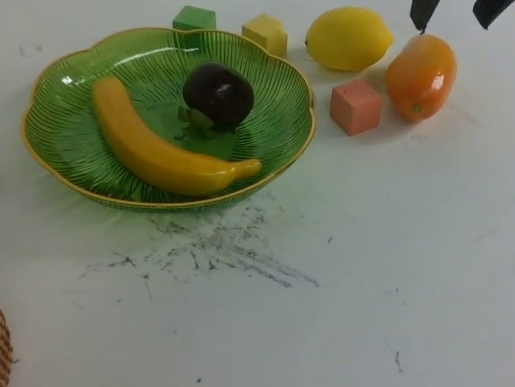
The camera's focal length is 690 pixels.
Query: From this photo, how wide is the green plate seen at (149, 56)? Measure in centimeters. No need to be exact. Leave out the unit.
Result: 24
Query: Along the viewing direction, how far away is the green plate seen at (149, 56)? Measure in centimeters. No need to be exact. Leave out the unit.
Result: 66
